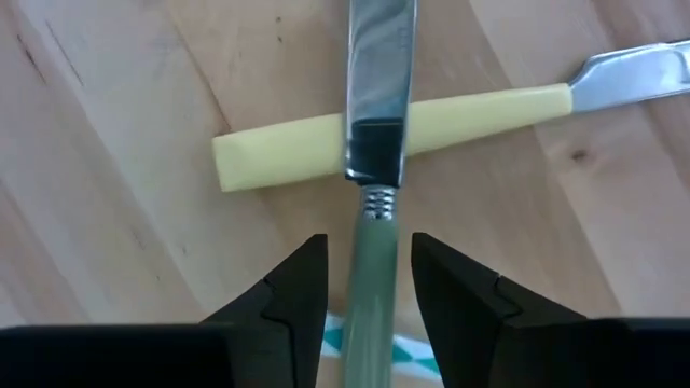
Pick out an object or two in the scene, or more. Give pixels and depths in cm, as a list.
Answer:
- green-handled knife [369, 282]: 10.8 cm

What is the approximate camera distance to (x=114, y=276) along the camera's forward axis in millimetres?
136

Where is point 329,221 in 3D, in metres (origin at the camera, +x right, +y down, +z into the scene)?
(-0.005, 0.010, 0.124)

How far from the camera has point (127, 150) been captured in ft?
0.42

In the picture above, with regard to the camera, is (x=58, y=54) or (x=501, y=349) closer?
(x=501, y=349)

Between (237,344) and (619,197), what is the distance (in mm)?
127

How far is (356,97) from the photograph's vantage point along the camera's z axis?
105 millimetres

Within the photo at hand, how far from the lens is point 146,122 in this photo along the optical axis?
126 millimetres

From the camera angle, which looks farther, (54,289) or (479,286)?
(54,289)

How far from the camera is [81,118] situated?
12.8 cm

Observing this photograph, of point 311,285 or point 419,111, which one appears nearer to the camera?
point 311,285

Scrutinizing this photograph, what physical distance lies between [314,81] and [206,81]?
3.8 centimetres

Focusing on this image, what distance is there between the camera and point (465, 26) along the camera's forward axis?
0.362 feet

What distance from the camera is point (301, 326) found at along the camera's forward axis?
0.212 ft

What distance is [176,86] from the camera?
12.3cm

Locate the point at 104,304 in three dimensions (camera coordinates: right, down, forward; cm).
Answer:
(-9.5, 4.5, 13.8)

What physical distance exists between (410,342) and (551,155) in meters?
0.08

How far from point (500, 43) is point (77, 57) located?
146 millimetres
